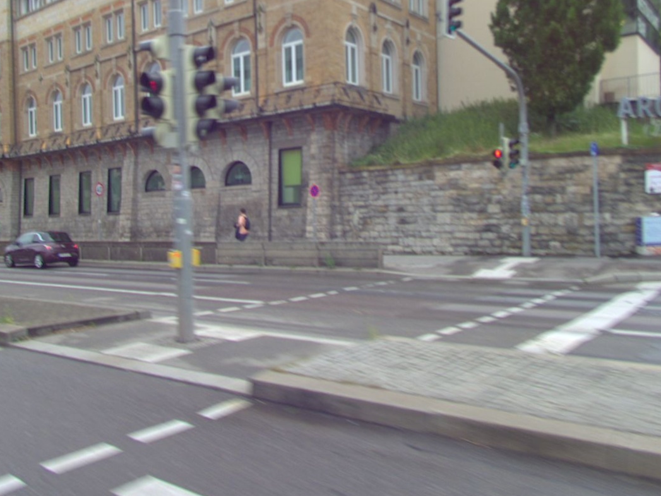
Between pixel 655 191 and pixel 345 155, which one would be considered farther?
pixel 345 155

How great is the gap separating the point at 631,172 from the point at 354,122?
33.0ft

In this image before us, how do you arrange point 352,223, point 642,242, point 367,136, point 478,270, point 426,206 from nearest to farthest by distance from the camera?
1. point 478,270
2. point 642,242
3. point 426,206
4. point 352,223
5. point 367,136

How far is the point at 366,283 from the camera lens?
15.9 meters

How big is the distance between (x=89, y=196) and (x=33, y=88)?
8.82 meters

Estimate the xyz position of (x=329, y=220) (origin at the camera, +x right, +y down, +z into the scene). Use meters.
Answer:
(-0.09, -1.02, 23.76)

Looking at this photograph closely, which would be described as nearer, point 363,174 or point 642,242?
point 642,242

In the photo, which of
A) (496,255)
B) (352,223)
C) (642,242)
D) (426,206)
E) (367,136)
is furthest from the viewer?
(367,136)

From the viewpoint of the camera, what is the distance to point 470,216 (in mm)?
21178

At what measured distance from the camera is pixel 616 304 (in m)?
11.7

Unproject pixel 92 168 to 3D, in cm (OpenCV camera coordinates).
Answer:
(-1273, -412, 3232)

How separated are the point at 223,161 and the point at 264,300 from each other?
15.3 m

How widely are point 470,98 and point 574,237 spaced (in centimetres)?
1397

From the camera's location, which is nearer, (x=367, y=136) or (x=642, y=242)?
(x=642, y=242)

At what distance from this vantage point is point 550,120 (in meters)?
24.1

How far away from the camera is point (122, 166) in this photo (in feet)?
100

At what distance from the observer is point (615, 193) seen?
19.0 m

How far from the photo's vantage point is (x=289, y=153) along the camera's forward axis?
25148mm

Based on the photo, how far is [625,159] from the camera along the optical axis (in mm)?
19079

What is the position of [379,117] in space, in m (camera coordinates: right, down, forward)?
(1.93, -5.17, 26.01)

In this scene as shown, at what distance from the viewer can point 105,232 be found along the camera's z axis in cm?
3167

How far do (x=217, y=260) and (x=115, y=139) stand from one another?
1301 centimetres

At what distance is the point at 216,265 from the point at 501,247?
30.7 ft
